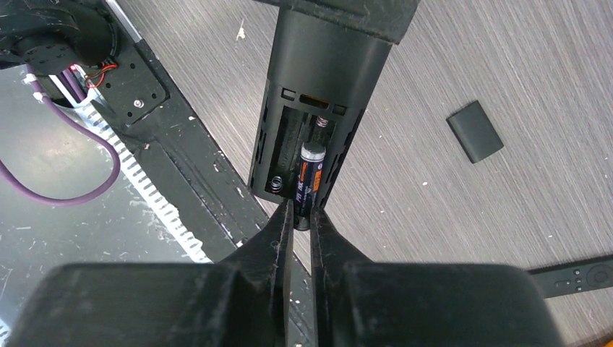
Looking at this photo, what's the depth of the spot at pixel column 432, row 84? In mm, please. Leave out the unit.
349
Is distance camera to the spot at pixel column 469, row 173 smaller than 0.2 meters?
No
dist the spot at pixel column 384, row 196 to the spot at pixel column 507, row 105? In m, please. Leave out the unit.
0.172
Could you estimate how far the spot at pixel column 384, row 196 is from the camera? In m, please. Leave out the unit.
0.389
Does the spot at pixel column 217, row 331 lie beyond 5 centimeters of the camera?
No
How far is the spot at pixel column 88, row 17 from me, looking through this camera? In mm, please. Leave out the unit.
312
